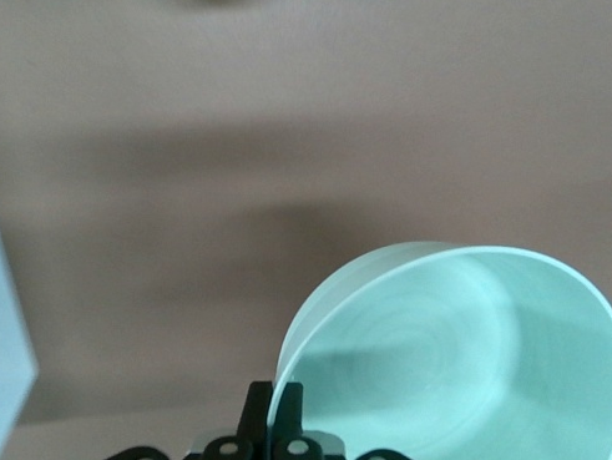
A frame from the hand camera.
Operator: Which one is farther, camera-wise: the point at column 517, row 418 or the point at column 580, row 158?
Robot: the point at column 580, row 158
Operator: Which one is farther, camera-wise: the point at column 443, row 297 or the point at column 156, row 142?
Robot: the point at column 156, row 142
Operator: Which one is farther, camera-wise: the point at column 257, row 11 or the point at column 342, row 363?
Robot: the point at column 257, row 11
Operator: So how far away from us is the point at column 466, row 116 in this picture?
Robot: 0.308 m
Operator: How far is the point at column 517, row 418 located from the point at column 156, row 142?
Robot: 0.238 m
